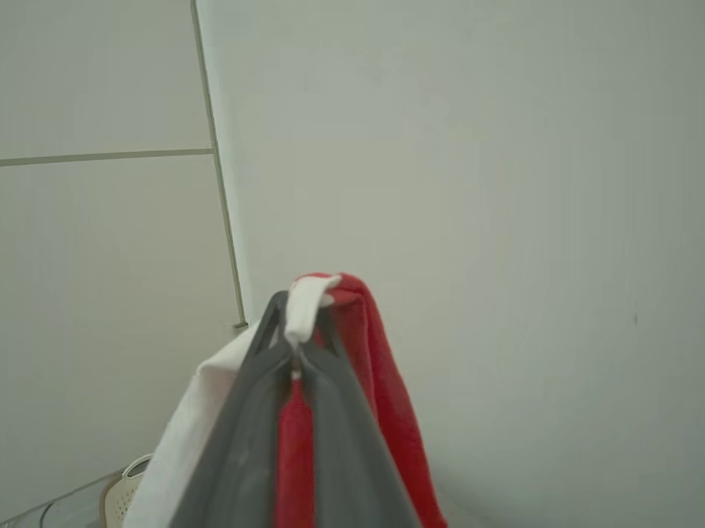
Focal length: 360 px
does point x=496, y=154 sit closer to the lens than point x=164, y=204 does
Yes.
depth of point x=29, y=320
About 0.649 metres.
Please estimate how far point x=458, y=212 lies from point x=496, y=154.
About 0.091 metres.
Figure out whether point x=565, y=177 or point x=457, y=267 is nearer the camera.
Point x=565, y=177.
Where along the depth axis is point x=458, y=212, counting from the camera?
About 0.536 metres.
